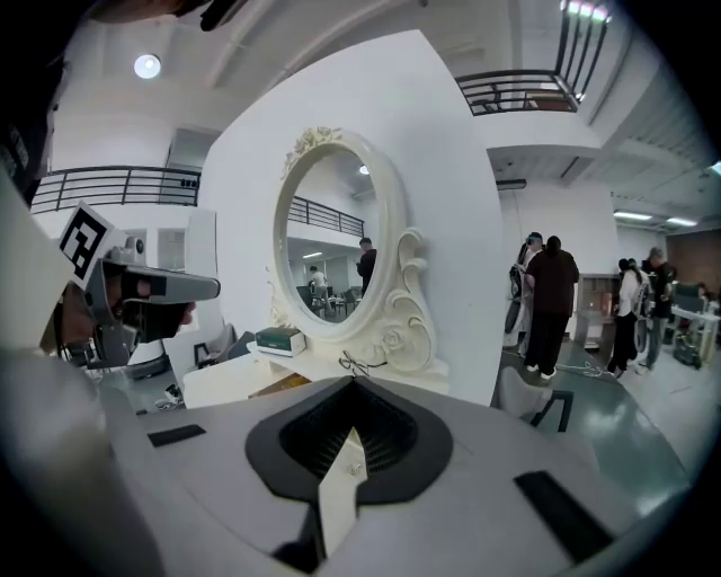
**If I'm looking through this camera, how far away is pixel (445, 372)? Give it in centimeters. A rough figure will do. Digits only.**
32

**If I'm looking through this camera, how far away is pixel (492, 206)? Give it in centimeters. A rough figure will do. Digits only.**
27

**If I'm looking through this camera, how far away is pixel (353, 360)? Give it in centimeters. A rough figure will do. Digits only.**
46

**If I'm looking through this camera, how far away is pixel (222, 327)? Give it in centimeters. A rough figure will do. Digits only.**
141

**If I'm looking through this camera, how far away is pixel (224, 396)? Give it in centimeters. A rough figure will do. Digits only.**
42

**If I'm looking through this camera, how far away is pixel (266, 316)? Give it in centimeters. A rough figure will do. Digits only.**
78

